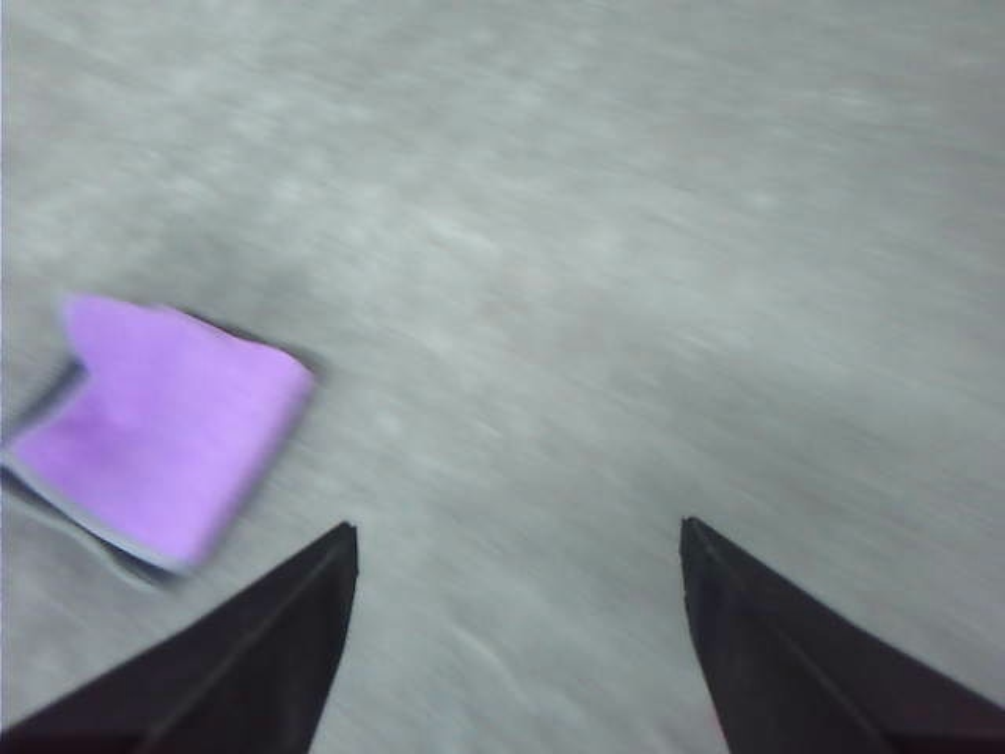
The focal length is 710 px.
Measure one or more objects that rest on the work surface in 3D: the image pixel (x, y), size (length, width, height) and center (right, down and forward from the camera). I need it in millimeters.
purple folded cloth: [171, 418], [154, 112, 19], [-186, 20, 364] mm

